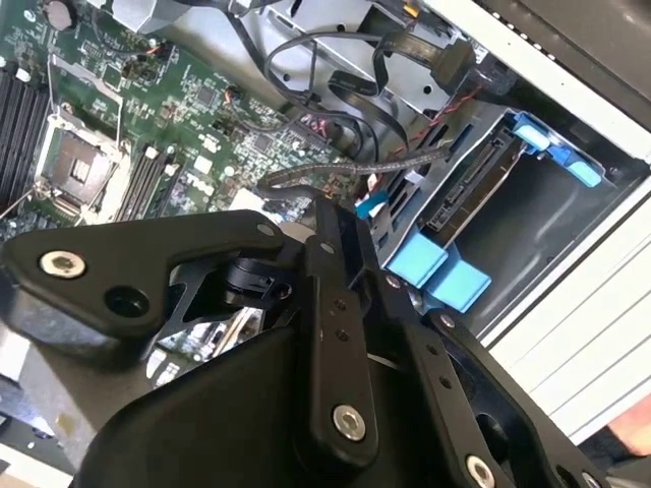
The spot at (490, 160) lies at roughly 7.8 inches from the camera.
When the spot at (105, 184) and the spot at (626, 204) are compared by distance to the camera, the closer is the spot at (626, 204).
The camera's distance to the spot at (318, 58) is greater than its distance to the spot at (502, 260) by 2.7 inches.
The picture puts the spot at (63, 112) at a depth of 13.3 inches.
